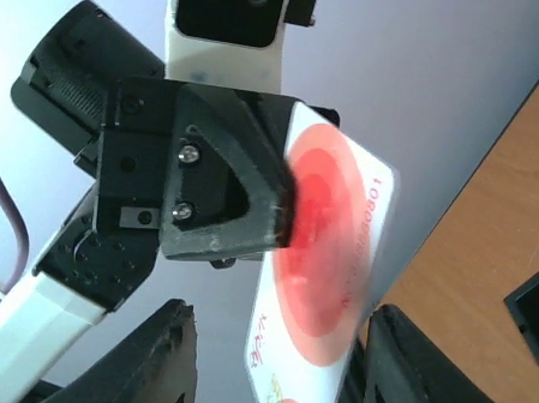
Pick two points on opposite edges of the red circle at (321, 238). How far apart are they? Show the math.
Real span ≈ 5.2 cm
Opposite edges: (321, 124), (321, 365)
Span in pixels = 365 − 124 = 241 px
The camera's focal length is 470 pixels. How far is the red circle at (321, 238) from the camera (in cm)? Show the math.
Distance from the camera = focal length × real span ÷ span in pixels = 470 × 5.2 ÷ 241 = 10.1 cm
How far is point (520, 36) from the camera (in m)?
0.678
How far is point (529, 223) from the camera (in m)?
0.521
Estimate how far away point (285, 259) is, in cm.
12.1
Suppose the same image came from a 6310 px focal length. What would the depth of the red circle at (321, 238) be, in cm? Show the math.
Distance from the camera = focal length × real span ÷ span in pixels = 6310 × 5.2 ÷ 241 = 136.1 cm
